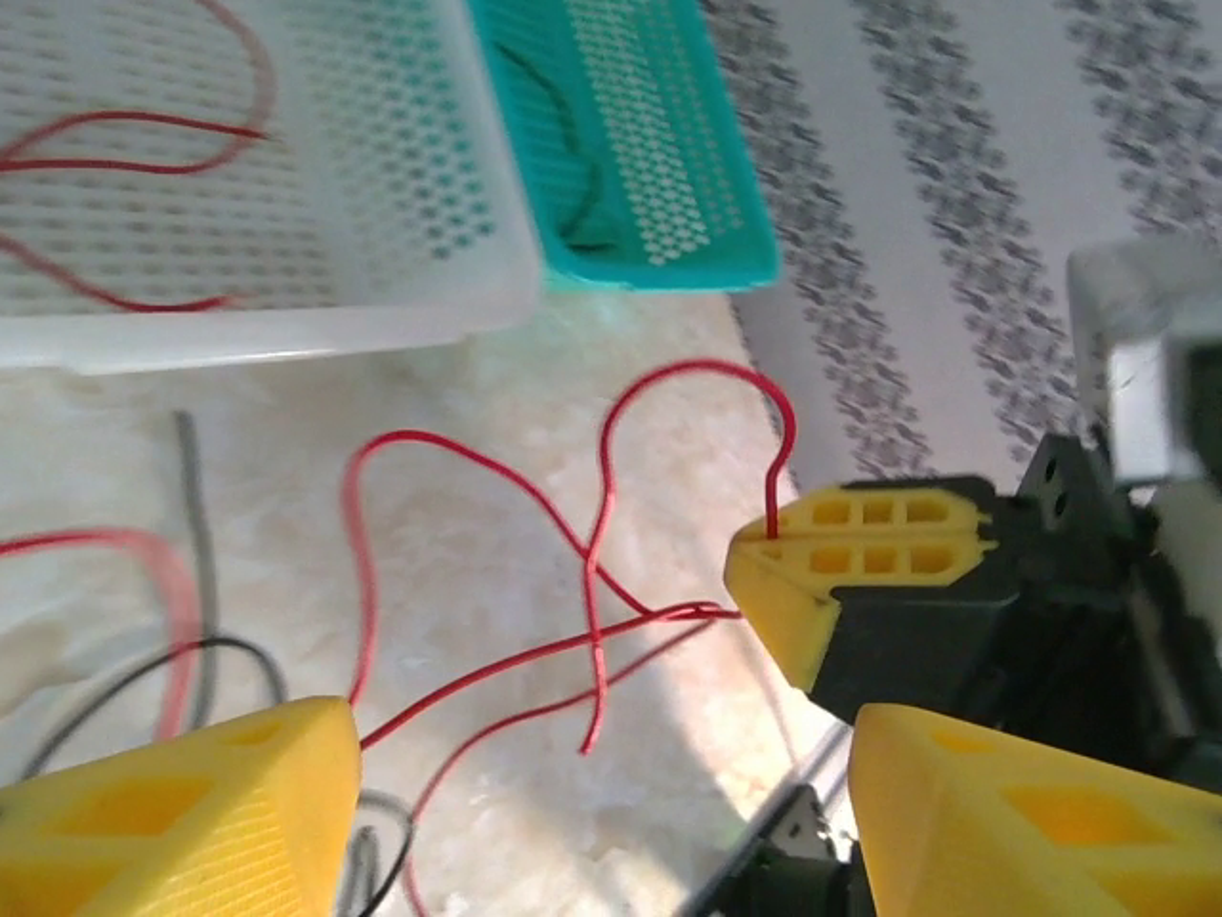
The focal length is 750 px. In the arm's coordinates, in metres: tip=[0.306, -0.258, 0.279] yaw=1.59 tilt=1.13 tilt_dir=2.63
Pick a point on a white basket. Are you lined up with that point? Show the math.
White basket: at (371, 228)
Where the gripper would land if it went straight down: (40, 781)
Error right in the image ≈ 0.064 m
Error up in the image ≈ 0.264 m
Image right, in the arm's axes = (cos(yaw), sin(yaw)) = (cos(1.59), sin(1.59)) = (-0.019, 1.000)
Image up, in the arm's axes = (-sin(yaw), cos(yaw)) = (-1.000, -0.019)
Move = error right · image right + error up · image up = 0.064 · (-0.019, 1.000) + 0.264 · (-1.000, -0.019) = (-0.265, 0.059) m
Goal = tip + move = (0.306, -0.258) + (-0.265, 0.059) = (0.041, -0.199) m
Distance to move = √((-0.265)² + 0.059²) = 0.271 m
Lined up (within 0.02 m)? 0.271 ≥ 0.02, so no
